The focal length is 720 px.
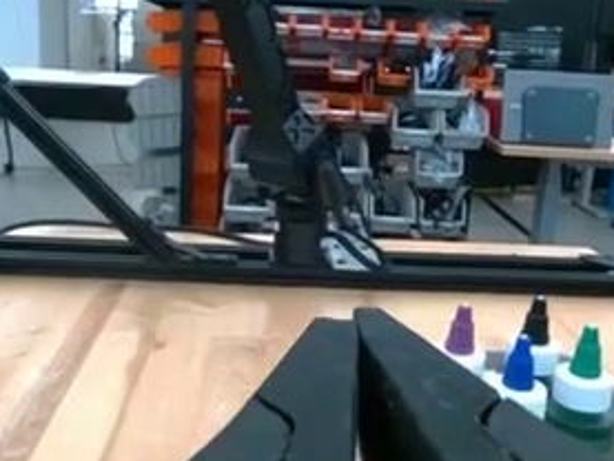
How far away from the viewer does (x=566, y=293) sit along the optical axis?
2.487ft

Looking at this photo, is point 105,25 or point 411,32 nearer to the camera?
point 411,32

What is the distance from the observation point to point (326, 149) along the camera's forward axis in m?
0.720

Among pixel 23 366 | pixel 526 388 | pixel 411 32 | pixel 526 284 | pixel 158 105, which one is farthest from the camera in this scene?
pixel 158 105

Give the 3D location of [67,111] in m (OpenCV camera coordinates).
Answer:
(-1.207, -0.598, 3.550)

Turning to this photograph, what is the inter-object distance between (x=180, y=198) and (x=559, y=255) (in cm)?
210.2

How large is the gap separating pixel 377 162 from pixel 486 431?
2.315m

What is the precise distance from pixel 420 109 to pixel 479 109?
0.197 m

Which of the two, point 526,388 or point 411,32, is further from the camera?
point 411,32

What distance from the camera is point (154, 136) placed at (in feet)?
9.181

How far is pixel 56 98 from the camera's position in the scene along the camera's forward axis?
11.586ft

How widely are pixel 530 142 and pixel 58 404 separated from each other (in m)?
2.040

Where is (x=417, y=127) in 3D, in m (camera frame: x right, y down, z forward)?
(0.348, -0.327, 2.268)

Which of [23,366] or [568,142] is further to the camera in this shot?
[568,142]

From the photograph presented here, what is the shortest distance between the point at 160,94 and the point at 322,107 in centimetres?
76.7

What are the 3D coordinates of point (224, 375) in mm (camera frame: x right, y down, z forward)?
(-62, 109, 542)

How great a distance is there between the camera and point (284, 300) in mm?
700

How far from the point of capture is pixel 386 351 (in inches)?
3.51

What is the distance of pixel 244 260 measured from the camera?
2.502ft

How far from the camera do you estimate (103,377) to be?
0.527 m

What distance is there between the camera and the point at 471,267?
2.571ft

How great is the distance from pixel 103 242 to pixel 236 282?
158 mm

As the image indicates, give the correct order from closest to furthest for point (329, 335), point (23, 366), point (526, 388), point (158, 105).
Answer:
1. point (329, 335)
2. point (526, 388)
3. point (23, 366)
4. point (158, 105)
